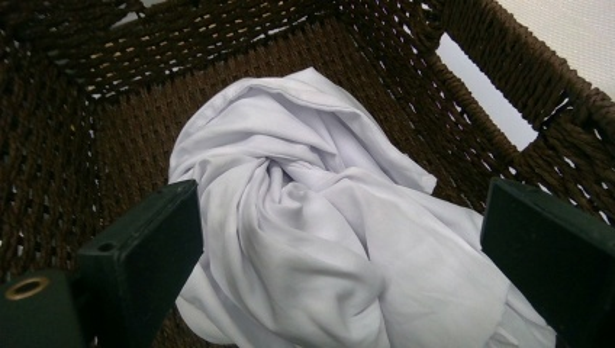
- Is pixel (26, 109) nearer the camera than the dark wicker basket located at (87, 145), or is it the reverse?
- Pixel (26, 109), I think.
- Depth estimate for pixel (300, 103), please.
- It's roughly 17.5 centimeters from the lens.
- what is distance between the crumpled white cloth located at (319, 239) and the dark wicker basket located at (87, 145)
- Roughly 24.3 centimeters in a straight line.
